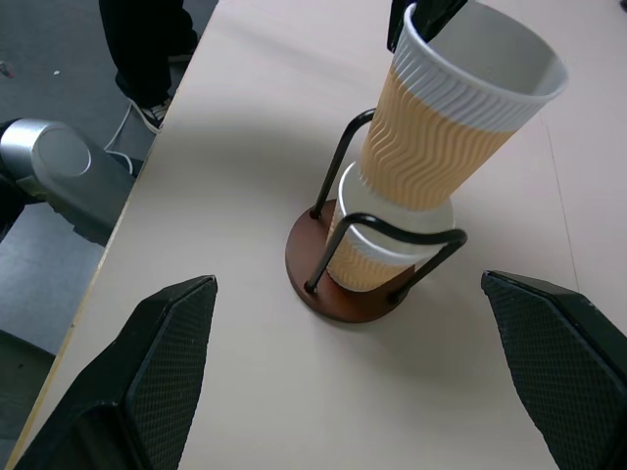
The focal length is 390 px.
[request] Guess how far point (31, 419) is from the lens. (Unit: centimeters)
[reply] 22.1 cm
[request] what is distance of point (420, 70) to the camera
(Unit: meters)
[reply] 0.142 m
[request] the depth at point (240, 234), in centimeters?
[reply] 29.3 cm
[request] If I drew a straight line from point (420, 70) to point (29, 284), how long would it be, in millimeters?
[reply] 1218 mm
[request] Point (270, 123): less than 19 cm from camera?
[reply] No
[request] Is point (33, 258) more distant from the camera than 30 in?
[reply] Yes
